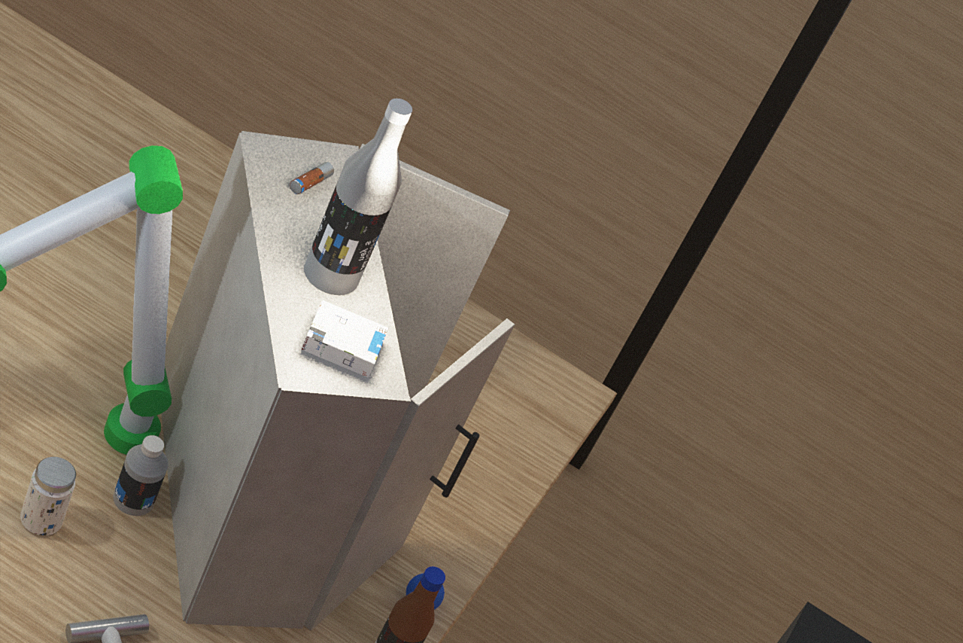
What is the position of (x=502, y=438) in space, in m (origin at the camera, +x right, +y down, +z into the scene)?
(0.035, 0.188, 3.448)

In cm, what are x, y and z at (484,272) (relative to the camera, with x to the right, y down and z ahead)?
(0.6, -11.8, 511.1)

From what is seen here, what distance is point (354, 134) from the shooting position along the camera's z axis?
5.298 metres

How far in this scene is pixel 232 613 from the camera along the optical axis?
2.996m

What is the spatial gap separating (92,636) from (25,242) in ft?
1.789

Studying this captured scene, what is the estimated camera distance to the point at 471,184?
17.450ft

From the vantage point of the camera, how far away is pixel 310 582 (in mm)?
2975

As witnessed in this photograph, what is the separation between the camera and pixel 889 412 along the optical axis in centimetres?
526.1

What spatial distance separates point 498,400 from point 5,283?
96.4 cm

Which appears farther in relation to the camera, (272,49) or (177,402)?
(272,49)

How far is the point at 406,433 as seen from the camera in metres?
2.760

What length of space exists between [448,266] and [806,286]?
8.296ft

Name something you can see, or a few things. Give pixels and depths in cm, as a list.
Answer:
- bottle (141, 477): 303.3 cm

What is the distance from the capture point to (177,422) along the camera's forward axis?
10.290 feet

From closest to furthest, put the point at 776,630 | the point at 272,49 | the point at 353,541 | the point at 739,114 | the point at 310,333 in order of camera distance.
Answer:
the point at 310,333 → the point at 353,541 → the point at 776,630 → the point at 272,49 → the point at 739,114

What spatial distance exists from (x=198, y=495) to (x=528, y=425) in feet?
2.277

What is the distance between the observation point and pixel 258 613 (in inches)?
118.41
